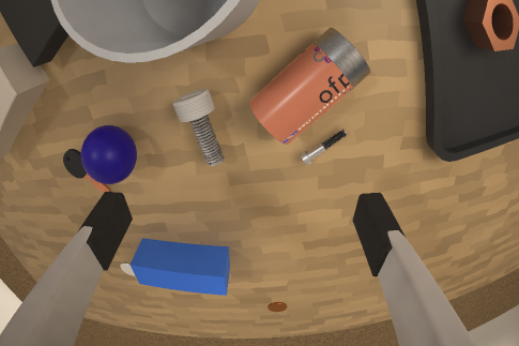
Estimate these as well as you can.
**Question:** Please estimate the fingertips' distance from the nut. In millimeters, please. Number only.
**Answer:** 178

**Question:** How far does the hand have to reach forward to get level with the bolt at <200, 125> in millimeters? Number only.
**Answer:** 57

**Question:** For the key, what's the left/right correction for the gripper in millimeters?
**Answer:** left 143

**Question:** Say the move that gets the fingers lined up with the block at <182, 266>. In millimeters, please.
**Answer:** left 55; down 105

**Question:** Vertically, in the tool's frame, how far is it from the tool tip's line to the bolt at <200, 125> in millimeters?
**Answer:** up 14

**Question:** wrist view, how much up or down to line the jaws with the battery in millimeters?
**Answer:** up 42

